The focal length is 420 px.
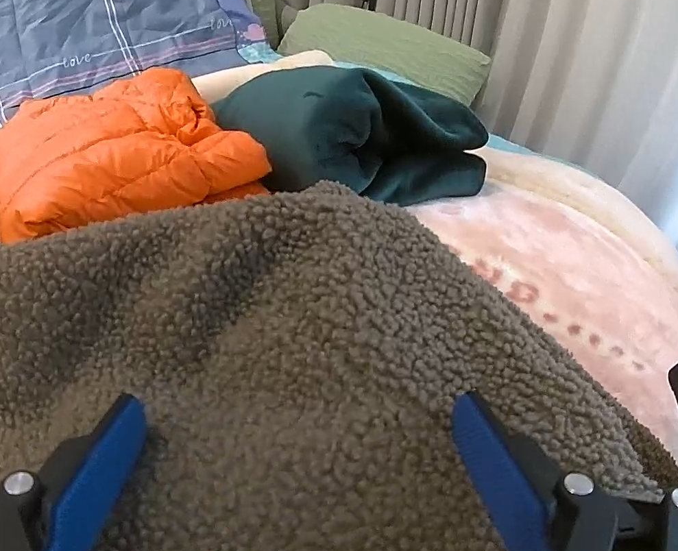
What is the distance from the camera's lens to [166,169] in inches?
10.93

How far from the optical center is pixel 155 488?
102 mm

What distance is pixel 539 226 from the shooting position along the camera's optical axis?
0.392 meters

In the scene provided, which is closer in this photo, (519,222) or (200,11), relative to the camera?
(519,222)

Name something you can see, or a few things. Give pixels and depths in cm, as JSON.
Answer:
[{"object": "folded brown fleece garment", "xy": [226, 327], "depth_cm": 15.0}, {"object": "dark green garment", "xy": [364, 128], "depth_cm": 35.9}, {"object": "orange puffer jacket", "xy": [117, 149], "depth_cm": 26.6}, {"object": "green pillow", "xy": [384, 46], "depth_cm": 96.8}]

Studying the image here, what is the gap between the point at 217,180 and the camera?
0.306m

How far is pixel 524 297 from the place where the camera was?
31.1cm

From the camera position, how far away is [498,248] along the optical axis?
14.12 inches

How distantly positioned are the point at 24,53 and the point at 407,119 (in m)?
0.822

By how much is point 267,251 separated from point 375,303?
1.87 inches

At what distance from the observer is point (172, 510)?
98mm

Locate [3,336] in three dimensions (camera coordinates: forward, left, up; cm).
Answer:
(11.8, 12.3, -2.2)

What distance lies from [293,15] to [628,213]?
1171mm

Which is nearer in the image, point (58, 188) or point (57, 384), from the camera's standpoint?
point (57, 384)

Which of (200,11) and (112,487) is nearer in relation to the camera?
(112,487)

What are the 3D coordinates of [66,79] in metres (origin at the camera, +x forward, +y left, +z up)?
(0.679, 0.561, 0.421)

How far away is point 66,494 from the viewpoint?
0.066m

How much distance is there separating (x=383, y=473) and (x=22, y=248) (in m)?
0.156
